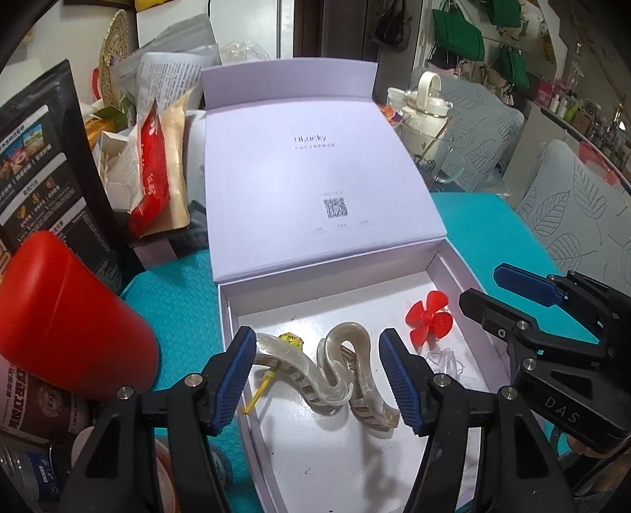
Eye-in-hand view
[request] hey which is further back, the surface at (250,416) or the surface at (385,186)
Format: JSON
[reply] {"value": "surface at (385,186)"}
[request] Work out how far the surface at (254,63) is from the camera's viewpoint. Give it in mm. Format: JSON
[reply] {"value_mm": 214}
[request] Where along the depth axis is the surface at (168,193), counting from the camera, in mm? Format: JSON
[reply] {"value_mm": 186}
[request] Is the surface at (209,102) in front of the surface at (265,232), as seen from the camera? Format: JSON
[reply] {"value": false}
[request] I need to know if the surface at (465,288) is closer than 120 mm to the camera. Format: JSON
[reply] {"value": false}
